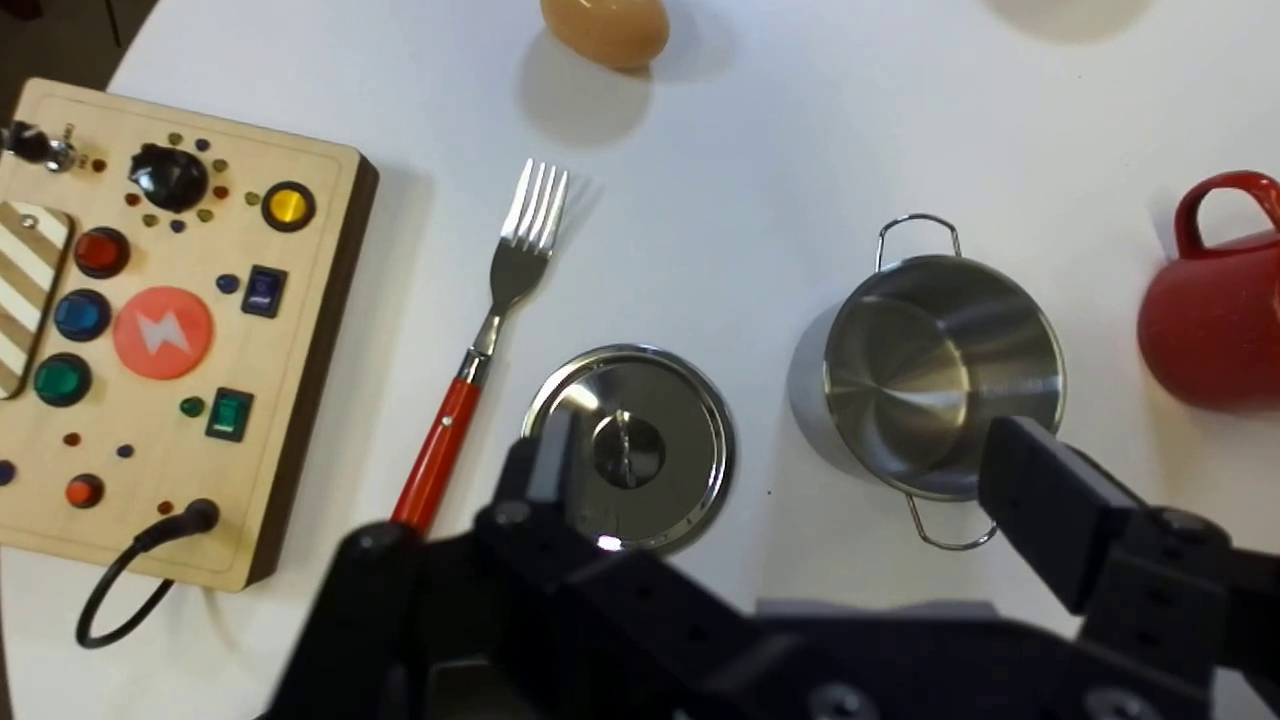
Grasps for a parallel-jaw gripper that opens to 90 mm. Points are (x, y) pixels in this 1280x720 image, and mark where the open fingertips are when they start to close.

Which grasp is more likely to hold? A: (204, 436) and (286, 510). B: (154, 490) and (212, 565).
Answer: B

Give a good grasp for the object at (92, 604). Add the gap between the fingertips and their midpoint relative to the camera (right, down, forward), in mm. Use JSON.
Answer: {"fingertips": [[121, 511], [200, 591]], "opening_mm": 46, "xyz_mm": [-192, 77, 296]}

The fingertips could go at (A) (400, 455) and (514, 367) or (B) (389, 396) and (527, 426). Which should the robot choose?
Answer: B

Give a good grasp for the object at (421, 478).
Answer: [[420, 398], [496, 425]]

